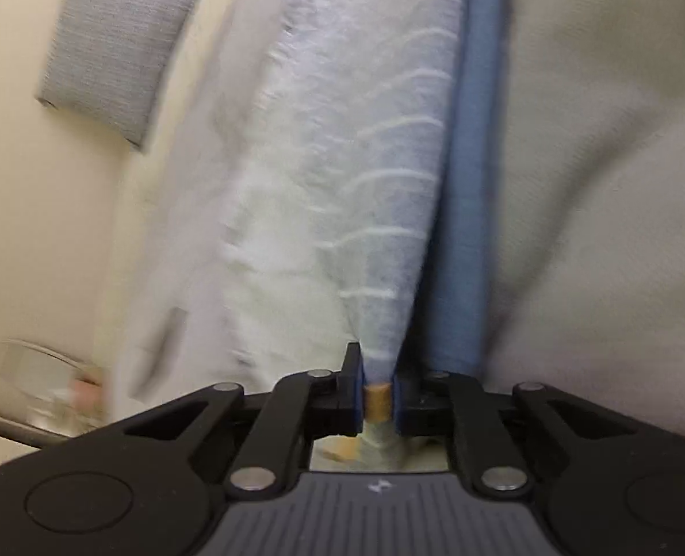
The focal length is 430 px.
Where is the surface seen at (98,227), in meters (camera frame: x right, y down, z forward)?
(-0.735, -0.139, 1.125)

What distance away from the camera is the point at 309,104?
0.24 m

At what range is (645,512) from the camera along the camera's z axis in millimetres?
44

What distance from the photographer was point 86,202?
1.07 metres

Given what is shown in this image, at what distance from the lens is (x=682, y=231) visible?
0.07 metres

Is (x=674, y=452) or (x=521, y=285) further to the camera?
(x=521, y=285)

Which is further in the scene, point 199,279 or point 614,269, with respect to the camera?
point 199,279

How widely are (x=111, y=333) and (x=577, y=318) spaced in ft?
4.46

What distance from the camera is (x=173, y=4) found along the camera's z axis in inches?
28.00

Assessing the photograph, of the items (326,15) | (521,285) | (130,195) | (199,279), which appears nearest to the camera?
(521,285)

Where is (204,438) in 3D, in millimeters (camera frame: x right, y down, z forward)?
(-26, 30, 73)

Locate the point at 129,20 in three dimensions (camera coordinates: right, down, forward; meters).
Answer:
(-0.474, -0.540, 0.715)

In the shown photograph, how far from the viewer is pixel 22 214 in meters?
1.05

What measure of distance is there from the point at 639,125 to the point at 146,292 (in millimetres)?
715

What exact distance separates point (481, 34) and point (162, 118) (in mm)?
875

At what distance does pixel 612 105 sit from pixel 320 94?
0.17 meters

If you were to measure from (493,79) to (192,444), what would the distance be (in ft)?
0.46

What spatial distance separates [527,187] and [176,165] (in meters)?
0.76

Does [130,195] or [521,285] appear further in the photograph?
[130,195]

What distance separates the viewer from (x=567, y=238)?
105 millimetres

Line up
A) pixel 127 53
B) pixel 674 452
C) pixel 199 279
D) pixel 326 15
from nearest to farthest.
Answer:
pixel 674 452 → pixel 326 15 → pixel 199 279 → pixel 127 53

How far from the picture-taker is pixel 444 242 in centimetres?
13.2

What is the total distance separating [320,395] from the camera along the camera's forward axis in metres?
0.10
